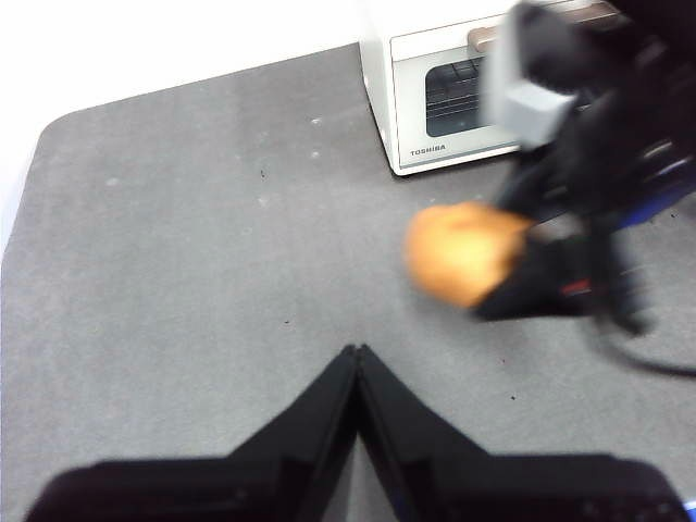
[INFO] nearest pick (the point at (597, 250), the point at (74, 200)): point at (597, 250)
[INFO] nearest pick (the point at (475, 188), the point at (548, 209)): point at (548, 209)
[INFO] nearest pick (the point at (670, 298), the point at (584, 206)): point at (584, 206)
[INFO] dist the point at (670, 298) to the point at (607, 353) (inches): 3.6
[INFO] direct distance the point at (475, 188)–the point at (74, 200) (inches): 21.0
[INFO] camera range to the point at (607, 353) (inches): 17.7
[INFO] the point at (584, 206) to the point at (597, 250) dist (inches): 1.0
